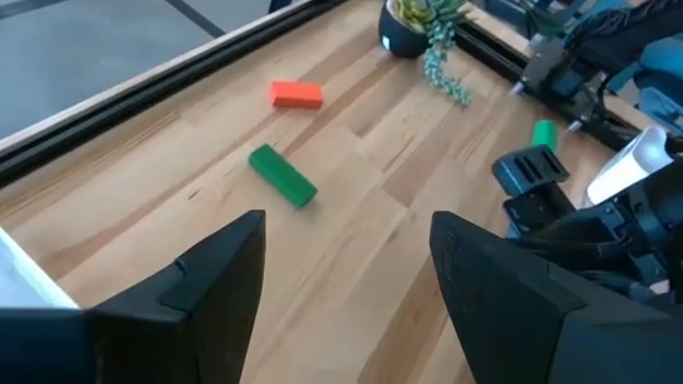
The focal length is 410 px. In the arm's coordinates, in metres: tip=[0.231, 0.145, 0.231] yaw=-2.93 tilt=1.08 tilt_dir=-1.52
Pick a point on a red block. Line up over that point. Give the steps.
Red block: at (292, 94)
Going straight down, the gripper lands: below the picture
Error right in the picture ≈ 0.024 m
Error up in the picture ≈ 0.321 m
Picture right, in the arm's axes = (cos(yaw), sin(yaw)) = (cos(-2.93), sin(-2.93)) = (-0.978, -0.210)
Picture up, in the arm's axes = (-sin(yaw), cos(yaw)) = (0.210, -0.978)
Move = error right × picture right + error up × picture up = 0.024 × (-0.978, -0.210) + 0.321 × (0.210, -0.978) = (0.044, -0.319) m
Target = tip + move = (0.231, 0.145) + (0.044, -0.319) = (0.275, -0.174) m
Distance to move = √(0.044² + (-0.319)²) = 0.322 m
Lined up before moving (within 0.02 m)? 0.322 ≥ 0.02, so no
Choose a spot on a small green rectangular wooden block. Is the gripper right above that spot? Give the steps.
Small green rectangular wooden block: at (267, 161)
Going straight down, the gripper lands: below the picture
Error right in the picture ≈ 0.003 m
Error up in the picture ≈ 0.215 m
Picture right, in the arm's axes = (cos(yaw), sin(yaw)) = (cos(-2.93), sin(-2.93)) = (-0.978, -0.210)
Picture up, in the arm's axes = (-sin(yaw), cos(yaw)) = (0.210, -0.978)
Move = error right × picture right + error up × picture up = 0.003 × (-0.978, -0.210) + 0.215 × (0.210, -0.978) = (0.042, -0.211) m
Target = tip + move = (0.231, 0.145) + (0.042, -0.211) = (0.273, -0.066) m
Distance to move = √(0.042² + (-0.211)²) = 0.215 m
Lined up (within 0.02 m)? 0.215 ≥ 0.02, so no
